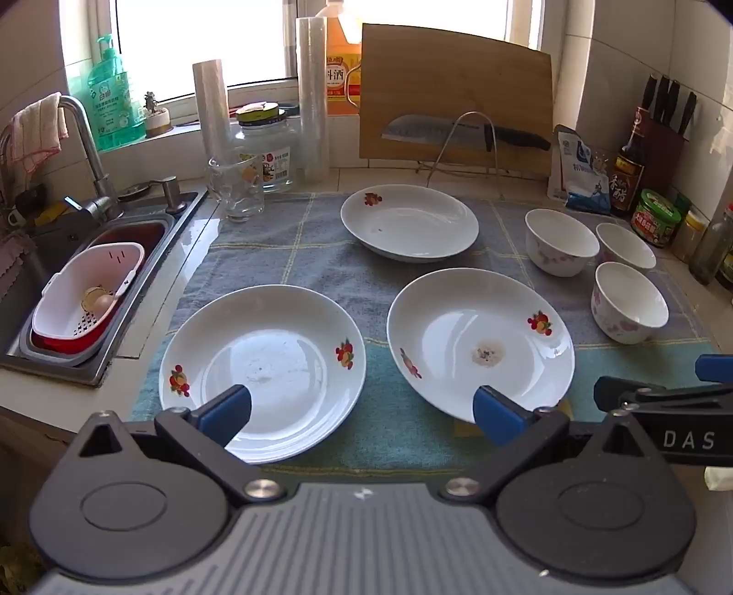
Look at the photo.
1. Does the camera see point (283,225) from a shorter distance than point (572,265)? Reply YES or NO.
NO
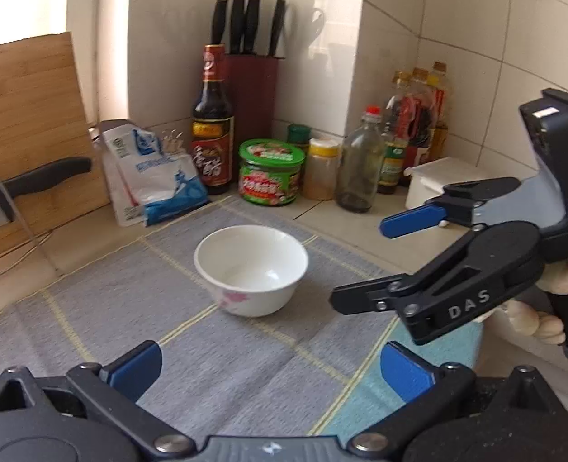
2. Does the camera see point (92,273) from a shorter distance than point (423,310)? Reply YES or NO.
NO
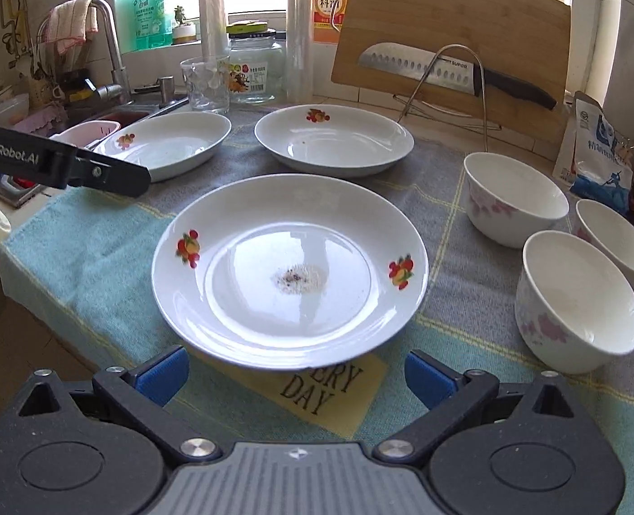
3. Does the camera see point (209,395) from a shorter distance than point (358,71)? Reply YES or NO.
YES
